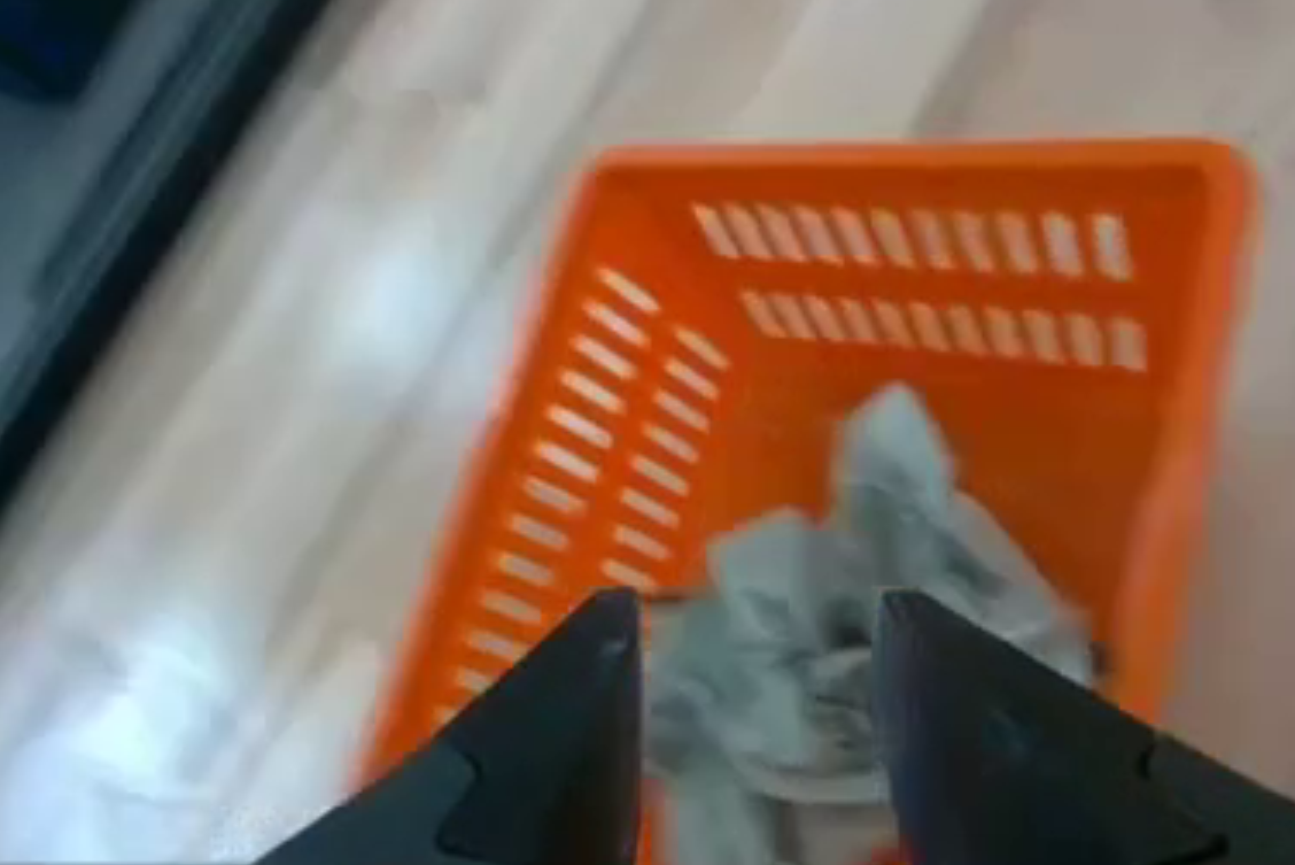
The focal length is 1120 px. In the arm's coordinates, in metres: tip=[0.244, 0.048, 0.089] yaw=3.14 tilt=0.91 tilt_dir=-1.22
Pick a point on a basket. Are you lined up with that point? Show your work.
Basket: at (580, 435)
Spot straight below the gripper: (956, 798)
Gap right in the image ≈ -0.053 m
Gap up in the image ≈ 0.063 m
Image right, in the arm's axes = (cos(yaw), sin(yaw)) = (cos(3.14), sin(3.14)) = (-1.000, 0.002)
Image up, in the arm's axes = (-sin(yaw), cos(yaw)) = (-0.002, -1.000)
Move = gap right * image right + gap up * image up = -0.053 * (-1.000, 0.002) + 0.063 * (-0.002, -1.000) = (0.053, -0.063) m
Target = tip + move = (0.244, 0.048) + (0.053, -0.063) = (0.297, -0.015) m
Distance to move = sqrt(0.053^2 + (-0.063)^2) = 0.082 m
Lined up (within 0.02 m)? 0.082 >= 0.02, so no
